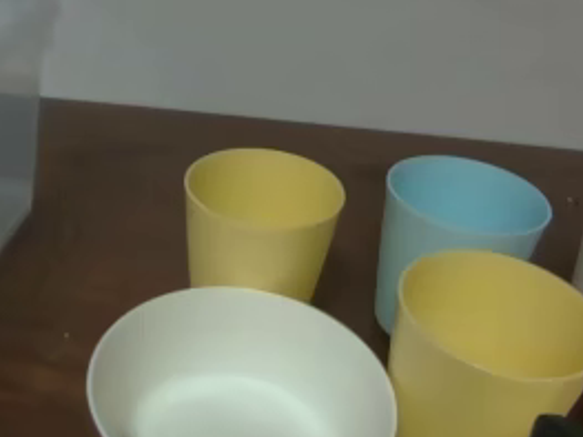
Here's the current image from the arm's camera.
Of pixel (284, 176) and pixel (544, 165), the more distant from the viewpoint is pixel (544, 165).
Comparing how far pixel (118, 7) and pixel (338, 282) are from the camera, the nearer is pixel (338, 282).
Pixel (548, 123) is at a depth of 616 mm.
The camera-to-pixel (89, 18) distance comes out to 561 mm.
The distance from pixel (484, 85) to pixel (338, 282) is 252 mm.
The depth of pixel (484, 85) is 599 mm.
